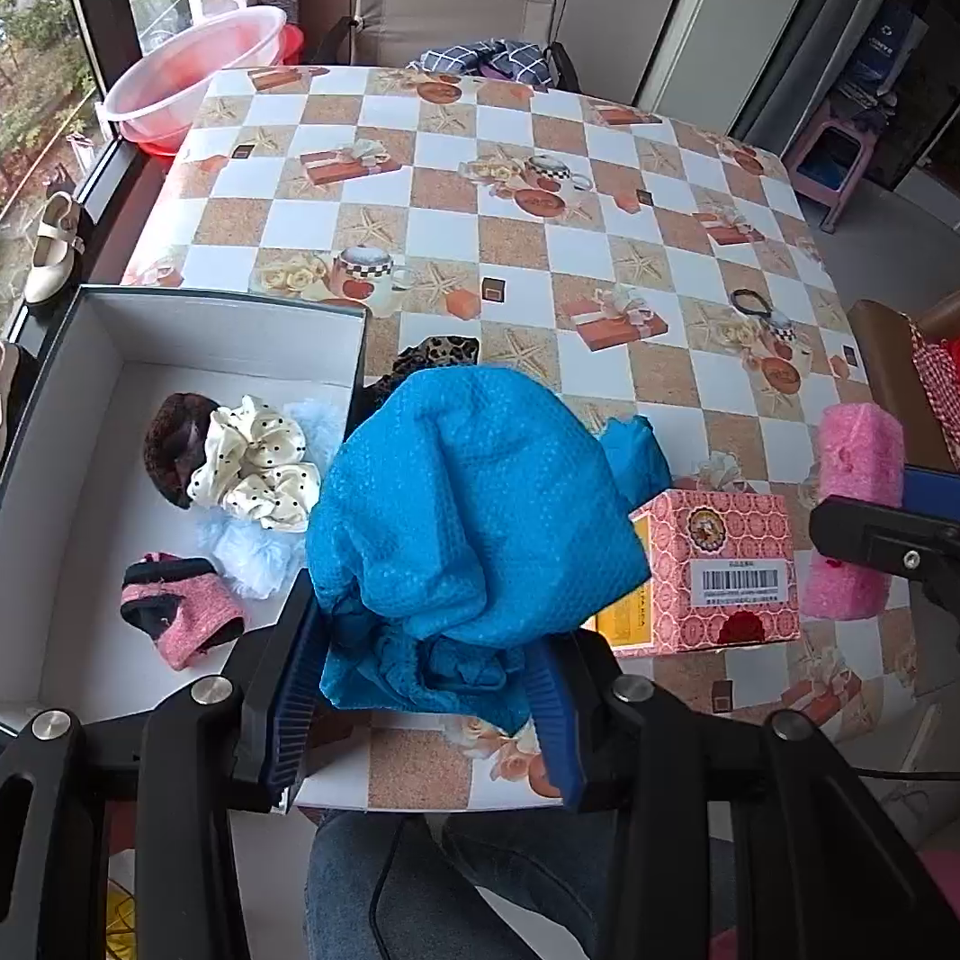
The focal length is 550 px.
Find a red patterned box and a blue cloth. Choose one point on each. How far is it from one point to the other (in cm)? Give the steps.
Red patterned box: pixel (721, 552), depth ~ 22.5 cm
Blue cloth: pixel (471, 528), depth ~ 9.3 cm
Difference across the image ~ 13.5 cm
Depth difference = 22.5 - 9.3 = 13.2 cm
Distance = sqrt(difference across the image**2 + depth difference**2) = sqrt(13.5**2 + 13.2**2) = 18.9 cm
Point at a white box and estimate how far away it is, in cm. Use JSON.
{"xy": [76, 504], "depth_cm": 34.4}
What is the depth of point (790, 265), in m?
0.516
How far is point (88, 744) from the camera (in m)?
0.065
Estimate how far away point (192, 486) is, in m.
0.283
